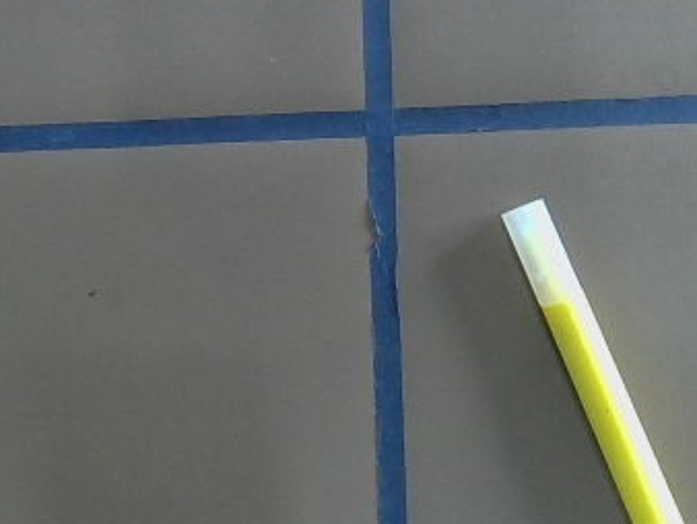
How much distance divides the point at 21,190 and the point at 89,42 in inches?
2.45

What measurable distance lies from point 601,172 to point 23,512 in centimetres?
24.6

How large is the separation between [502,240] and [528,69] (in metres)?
0.063

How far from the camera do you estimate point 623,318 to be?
13.89 inches

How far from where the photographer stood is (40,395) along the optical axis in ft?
1.156

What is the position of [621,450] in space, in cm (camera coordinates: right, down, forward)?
(9.3, 6.4, 34.3)

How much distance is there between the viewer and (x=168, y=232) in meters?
0.352

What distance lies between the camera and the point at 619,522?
353 millimetres

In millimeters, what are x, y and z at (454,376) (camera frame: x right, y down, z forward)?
(38, 41, 353)

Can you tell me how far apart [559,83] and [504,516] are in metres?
0.157

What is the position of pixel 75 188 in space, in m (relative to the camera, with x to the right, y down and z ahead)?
(-0.103, -0.027, 0.352)

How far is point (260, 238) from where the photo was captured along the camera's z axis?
35.2 centimetres

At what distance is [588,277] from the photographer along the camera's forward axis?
0.353 meters

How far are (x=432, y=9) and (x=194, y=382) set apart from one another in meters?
0.163

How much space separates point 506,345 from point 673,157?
90mm

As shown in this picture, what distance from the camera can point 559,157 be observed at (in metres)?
0.352

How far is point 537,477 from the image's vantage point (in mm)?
353

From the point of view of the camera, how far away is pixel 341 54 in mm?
351
